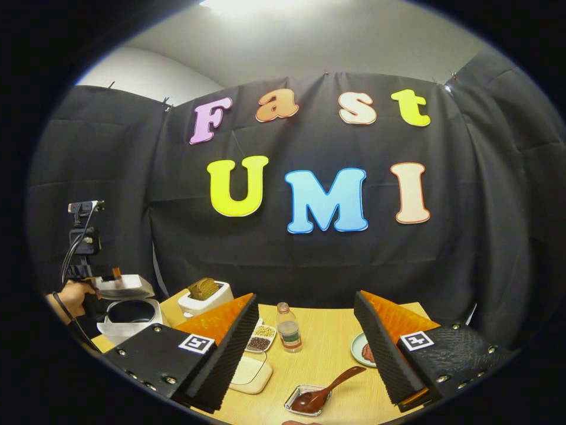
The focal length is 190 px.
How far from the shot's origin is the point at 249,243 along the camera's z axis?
857 mm

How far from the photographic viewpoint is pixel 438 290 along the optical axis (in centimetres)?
58.2

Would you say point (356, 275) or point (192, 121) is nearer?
point (356, 275)

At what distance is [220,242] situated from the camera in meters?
0.888

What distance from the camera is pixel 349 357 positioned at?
0.362 meters

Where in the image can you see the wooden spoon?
(328, 386)

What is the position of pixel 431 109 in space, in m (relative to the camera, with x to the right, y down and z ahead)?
(0.784, -0.658, 0.639)

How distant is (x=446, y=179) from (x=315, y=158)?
0.634 meters

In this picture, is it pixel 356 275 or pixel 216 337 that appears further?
pixel 356 275

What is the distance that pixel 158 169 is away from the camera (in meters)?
0.908

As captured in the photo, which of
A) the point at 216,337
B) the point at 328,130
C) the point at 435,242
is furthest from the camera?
the point at 328,130

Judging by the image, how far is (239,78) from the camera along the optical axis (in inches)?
67.87

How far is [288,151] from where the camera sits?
834 mm

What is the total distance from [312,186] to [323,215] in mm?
147

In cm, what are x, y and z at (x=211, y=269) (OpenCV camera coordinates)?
(-37.5, 32.9, 89.7)

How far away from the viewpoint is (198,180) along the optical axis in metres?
0.912

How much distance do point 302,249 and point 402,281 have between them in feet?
1.575

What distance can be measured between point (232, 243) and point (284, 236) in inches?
10.34
